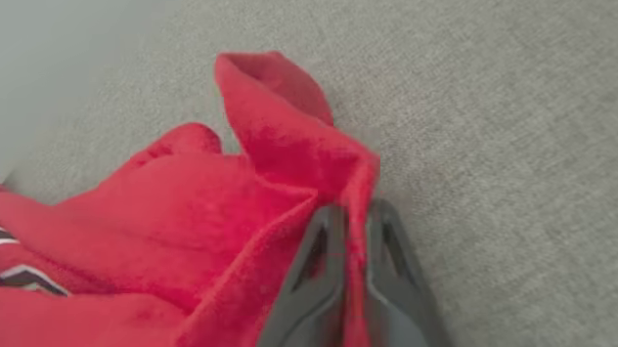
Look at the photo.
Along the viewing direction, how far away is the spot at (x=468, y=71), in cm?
It's about 13 cm away.
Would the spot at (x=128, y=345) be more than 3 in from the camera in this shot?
yes
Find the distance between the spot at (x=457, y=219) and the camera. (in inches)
4 in from the camera.
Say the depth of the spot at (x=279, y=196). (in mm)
The camera is 123 mm from the spot at (x=279, y=196).
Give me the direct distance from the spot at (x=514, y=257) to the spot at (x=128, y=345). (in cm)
Straight line: 8 cm.
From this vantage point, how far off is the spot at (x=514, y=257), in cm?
Its depth is about 10 cm.
